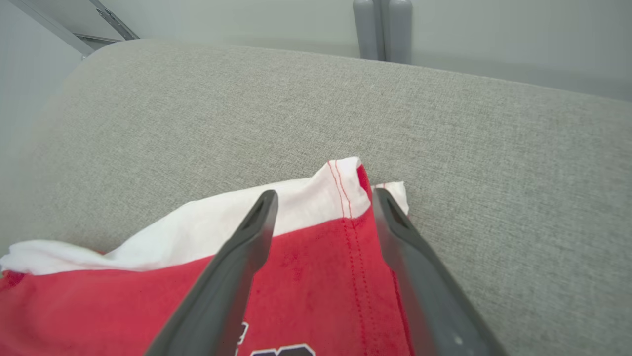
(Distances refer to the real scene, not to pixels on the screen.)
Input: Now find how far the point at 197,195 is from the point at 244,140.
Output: ~5.5 cm
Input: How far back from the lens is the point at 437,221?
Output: ~13.4 cm
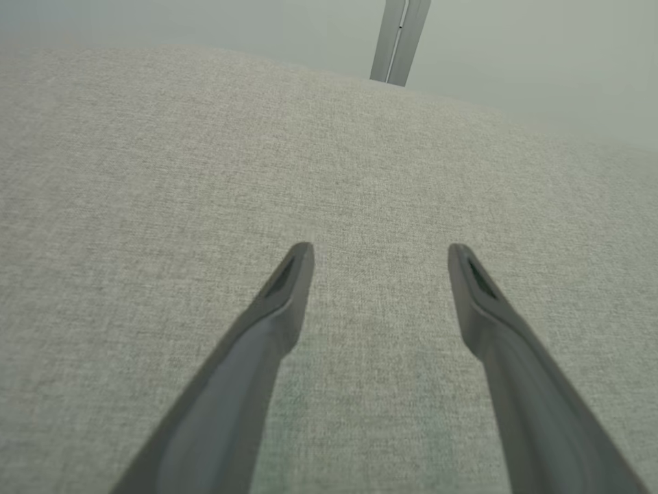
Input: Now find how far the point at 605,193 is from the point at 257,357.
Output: ~30.2 cm
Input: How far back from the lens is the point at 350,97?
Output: ~29.0 cm
